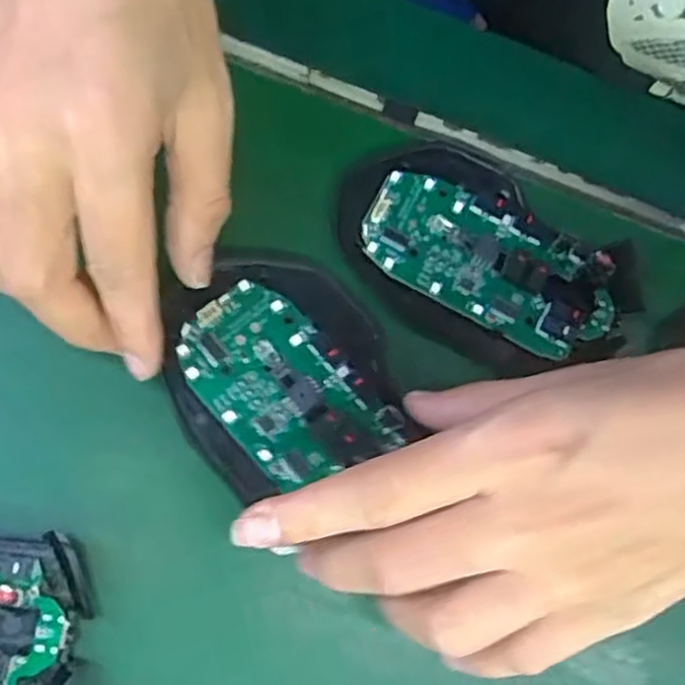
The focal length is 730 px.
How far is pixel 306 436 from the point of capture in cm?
24.6

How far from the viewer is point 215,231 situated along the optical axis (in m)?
0.230

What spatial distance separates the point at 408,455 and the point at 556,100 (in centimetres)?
18.9

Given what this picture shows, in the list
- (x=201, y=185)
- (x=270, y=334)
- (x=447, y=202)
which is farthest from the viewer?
(x=447, y=202)

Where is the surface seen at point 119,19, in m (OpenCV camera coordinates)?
(-0.057, -0.083, 0.187)

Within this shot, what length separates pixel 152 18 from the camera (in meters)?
0.192

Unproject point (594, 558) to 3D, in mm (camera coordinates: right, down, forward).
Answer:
(65, 56, 189)

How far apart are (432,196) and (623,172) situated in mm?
100

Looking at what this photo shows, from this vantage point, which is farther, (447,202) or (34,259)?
(447,202)

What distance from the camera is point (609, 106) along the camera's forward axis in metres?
0.315

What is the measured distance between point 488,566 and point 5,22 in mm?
192

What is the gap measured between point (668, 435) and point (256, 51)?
0.206 metres

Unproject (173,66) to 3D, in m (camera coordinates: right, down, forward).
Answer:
(-0.046, -0.075, 0.200)

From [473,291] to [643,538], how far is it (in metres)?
0.111

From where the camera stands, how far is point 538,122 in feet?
1.033

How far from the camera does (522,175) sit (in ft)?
0.980

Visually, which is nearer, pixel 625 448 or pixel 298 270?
pixel 625 448

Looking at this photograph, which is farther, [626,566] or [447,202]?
[447,202]

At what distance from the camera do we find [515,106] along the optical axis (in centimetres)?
31.3

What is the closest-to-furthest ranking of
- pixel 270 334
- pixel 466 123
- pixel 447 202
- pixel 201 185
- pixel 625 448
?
pixel 625 448, pixel 201 185, pixel 270 334, pixel 447 202, pixel 466 123

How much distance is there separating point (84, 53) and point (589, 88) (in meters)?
0.217

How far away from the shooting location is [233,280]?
0.846ft

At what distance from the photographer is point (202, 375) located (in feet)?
0.803
